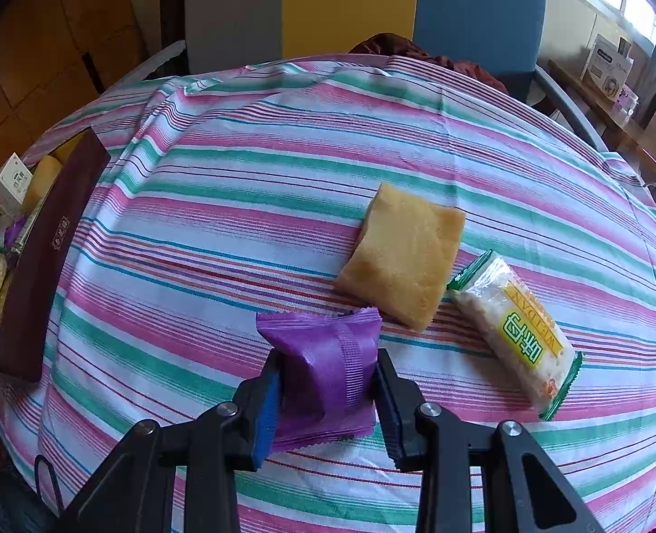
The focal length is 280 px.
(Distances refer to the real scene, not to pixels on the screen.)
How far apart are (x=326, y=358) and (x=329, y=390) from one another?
1.2cm

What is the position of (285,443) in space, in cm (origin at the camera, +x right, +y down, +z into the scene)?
(-1.8, 7.3, 9.8)

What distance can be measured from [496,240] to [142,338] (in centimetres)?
25.7

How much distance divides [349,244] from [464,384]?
112 mm

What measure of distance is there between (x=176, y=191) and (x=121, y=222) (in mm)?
59

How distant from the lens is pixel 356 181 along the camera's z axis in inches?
8.20

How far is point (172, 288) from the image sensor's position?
0.534 ft

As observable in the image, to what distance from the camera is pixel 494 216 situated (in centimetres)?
19.4

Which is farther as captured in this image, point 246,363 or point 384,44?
point 384,44

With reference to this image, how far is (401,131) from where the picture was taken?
9.55 inches

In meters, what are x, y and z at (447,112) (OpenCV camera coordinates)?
(0.135, -0.177, 0.262)

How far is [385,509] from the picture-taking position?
0.330 feet

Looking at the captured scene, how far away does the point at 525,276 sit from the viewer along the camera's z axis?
0.554 feet

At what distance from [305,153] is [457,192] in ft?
0.427

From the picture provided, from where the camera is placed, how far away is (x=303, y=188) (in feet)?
0.671

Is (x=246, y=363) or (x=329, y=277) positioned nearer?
(x=246, y=363)

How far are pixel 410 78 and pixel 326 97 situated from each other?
117 millimetres

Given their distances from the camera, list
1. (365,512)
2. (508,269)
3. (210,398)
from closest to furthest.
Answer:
(365,512) < (210,398) < (508,269)

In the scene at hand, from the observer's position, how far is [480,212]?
0.643ft

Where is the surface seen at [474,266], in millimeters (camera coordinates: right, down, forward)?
(92, -1, 160)

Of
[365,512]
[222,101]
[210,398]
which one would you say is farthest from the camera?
[222,101]

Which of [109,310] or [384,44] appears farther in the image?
[384,44]

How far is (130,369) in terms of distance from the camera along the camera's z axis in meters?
0.134
